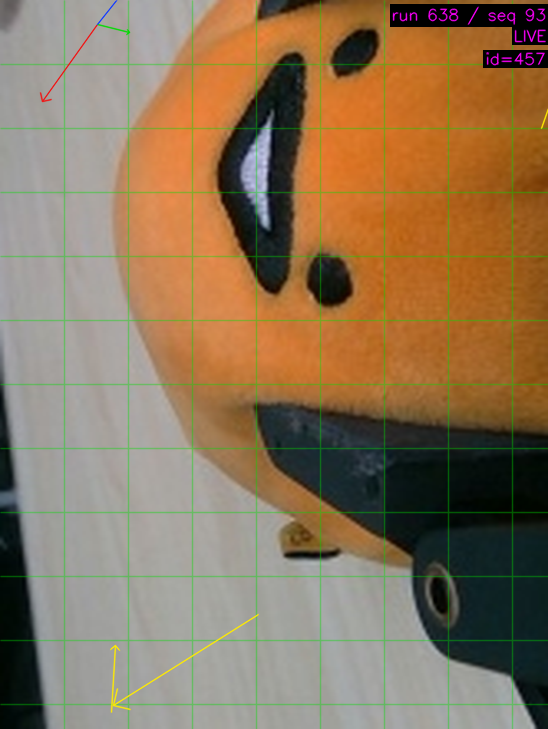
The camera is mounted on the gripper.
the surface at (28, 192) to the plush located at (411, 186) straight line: 404 mm
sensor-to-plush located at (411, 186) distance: 76 mm
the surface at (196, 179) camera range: 96 mm
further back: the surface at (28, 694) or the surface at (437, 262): the surface at (28, 694)
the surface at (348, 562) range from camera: 245 mm
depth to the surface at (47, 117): 413 mm
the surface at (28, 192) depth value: 433 mm
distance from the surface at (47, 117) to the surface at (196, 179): 363 mm
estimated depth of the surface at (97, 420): 368 mm
